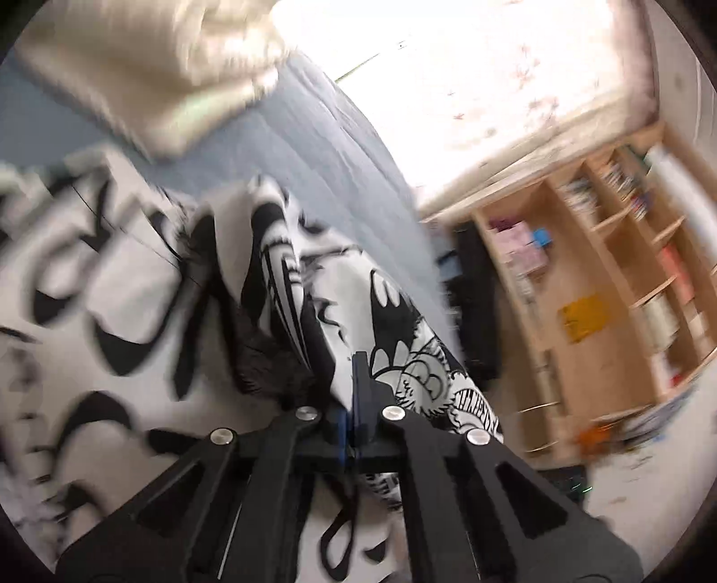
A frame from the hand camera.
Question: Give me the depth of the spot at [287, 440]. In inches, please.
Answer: 2.6

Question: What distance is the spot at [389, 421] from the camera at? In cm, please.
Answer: 7.5

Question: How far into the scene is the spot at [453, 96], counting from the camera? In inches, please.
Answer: 45.6

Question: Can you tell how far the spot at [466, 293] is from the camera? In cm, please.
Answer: 139.2

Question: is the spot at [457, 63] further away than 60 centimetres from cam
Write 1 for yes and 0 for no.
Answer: 1

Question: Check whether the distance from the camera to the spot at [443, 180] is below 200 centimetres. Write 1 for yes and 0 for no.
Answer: 1

